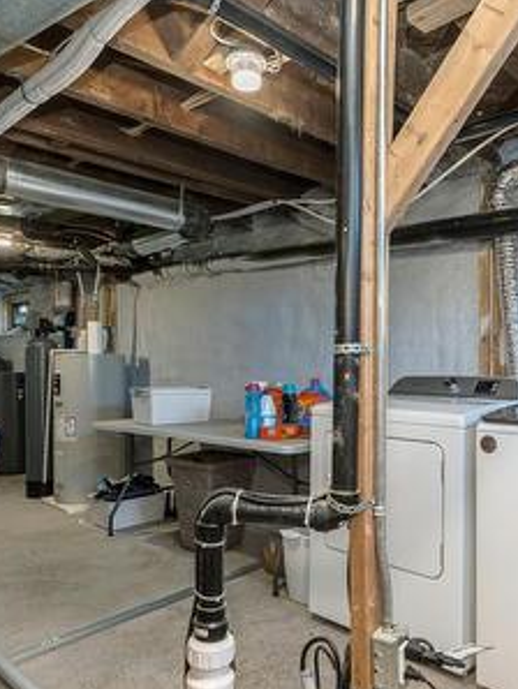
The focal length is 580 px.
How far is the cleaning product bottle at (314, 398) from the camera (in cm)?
337.1
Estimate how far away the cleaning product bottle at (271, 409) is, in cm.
328.5
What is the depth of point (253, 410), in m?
3.305
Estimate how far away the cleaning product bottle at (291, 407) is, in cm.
345.1
